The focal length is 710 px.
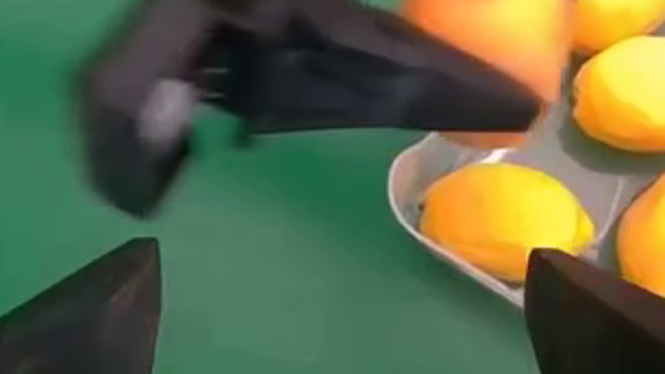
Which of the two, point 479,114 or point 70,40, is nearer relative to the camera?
point 479,114

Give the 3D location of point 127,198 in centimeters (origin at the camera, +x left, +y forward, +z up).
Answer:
(4.7, 15.9, -0.3)

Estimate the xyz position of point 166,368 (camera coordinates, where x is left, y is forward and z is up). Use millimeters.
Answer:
(82, 347, -89)

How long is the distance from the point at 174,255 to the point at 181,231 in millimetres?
13

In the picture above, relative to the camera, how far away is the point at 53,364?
6.6 cm

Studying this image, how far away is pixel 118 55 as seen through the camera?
0.456 feet

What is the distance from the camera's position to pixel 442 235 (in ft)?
0.996

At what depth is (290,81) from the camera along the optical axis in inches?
6.91

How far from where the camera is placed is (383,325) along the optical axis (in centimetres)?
33.7

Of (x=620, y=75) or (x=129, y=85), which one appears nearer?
(x=129, y=85)

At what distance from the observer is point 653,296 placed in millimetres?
90

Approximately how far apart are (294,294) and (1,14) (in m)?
0.254

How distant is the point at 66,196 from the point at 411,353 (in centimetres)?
20.0

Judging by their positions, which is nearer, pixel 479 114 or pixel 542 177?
pixel 479 114

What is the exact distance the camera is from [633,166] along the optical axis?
0.334 metres

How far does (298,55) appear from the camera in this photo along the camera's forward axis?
16.8cm

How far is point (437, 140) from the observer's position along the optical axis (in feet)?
1.132

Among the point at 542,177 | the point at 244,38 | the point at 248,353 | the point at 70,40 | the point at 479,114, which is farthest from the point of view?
the point at 70,40

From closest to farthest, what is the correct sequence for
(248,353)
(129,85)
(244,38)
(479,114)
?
(129,85), (244,38), (479,114), (248,353)

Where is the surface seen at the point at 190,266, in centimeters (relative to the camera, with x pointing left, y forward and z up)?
(7.3, 35.9, -4.0)

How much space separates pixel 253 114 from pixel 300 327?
0.180 metres

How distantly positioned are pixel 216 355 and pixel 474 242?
139 millimetres
